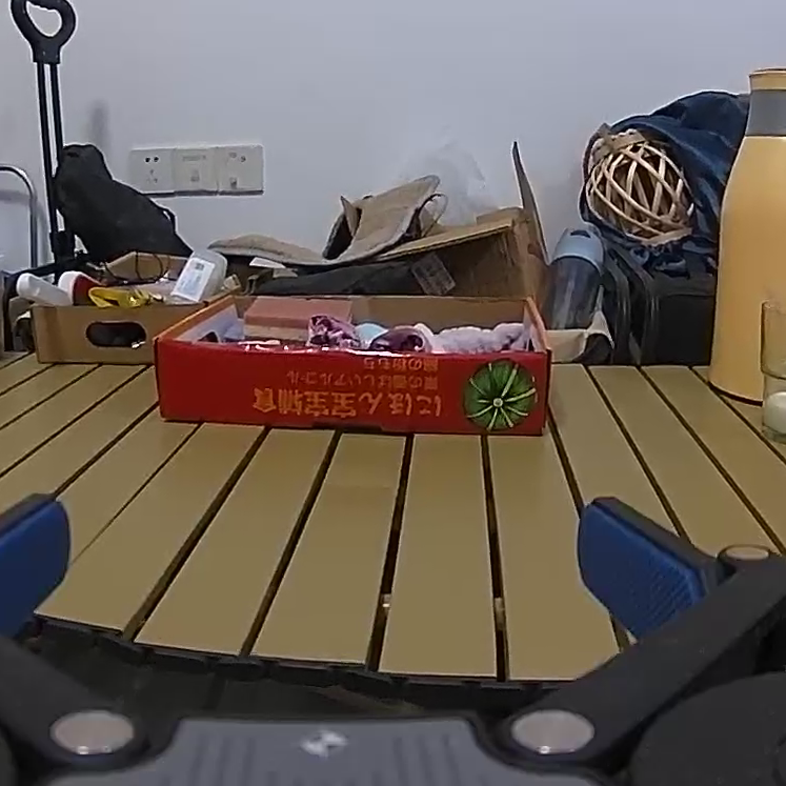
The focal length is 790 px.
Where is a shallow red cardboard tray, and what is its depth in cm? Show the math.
Pixel: (209, 383)
Endpoints: (155, 361), (549, 367)
Apparent size = √((549 - 155)² + (367 - 361)²) = 394 px
True size ≈ 31.7 cm
Depth = focal length × true size / apparent size = 790 × 31.7 / 394 = 63.6 cm
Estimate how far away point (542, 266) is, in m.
1.004
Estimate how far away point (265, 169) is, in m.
1.387
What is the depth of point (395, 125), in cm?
133.5
